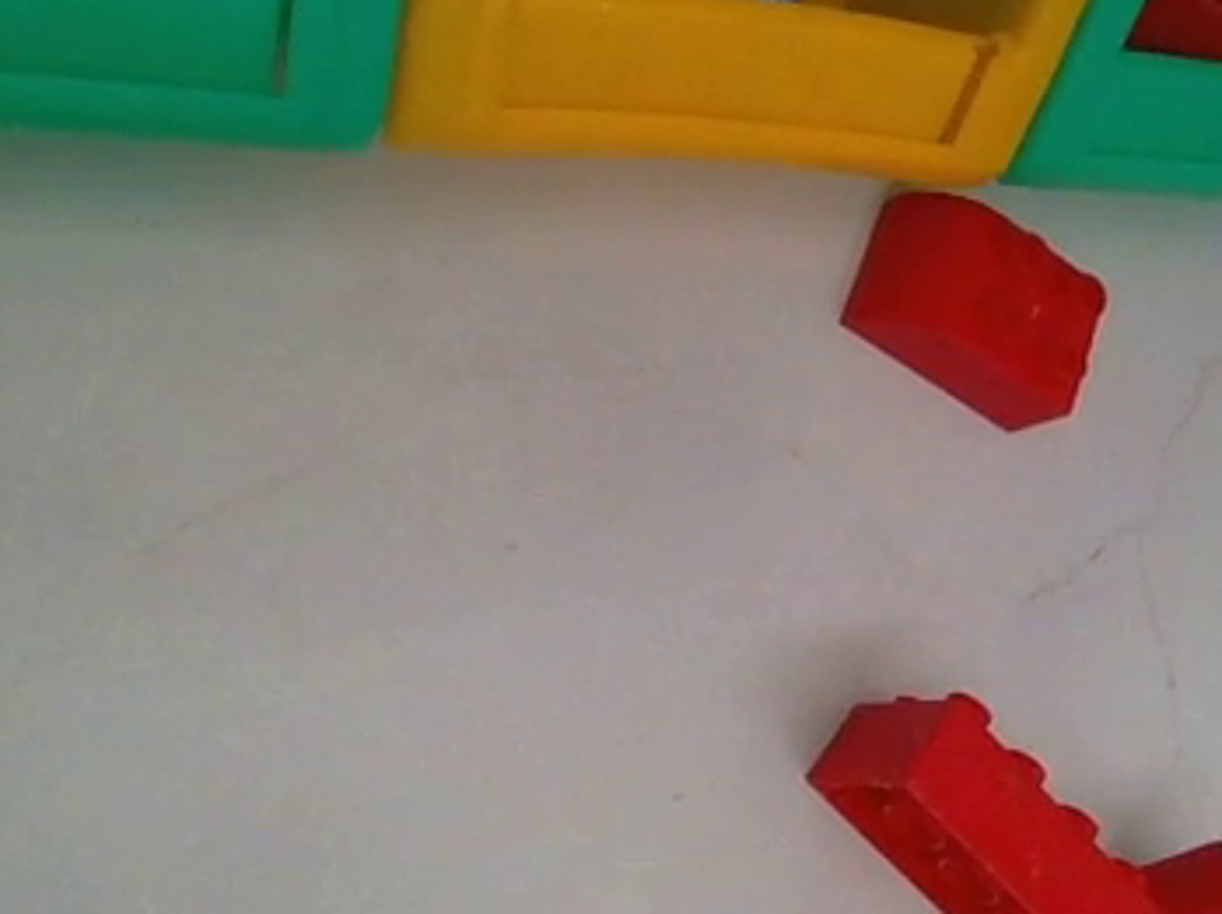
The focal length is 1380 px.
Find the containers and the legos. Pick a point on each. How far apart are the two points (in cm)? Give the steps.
Containers: at (695, 75), depth ≈ 22.3 cm
Legos: at (975, 306), depth ≈ 27.2 cm
Difference across the image ≈ 6.2 cm
Depth difference = 27.2 - 22.3 = 4.9 cm
Distance = sqrt(difference across the image^2 + depth difference^2) = sqrt(6.2^2 + 4.9^2) = 7.9 cm
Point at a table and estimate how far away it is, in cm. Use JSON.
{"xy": [313, 530], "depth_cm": 22.2}
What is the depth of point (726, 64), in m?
0.225
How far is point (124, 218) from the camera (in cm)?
21.5
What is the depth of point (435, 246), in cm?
24.0
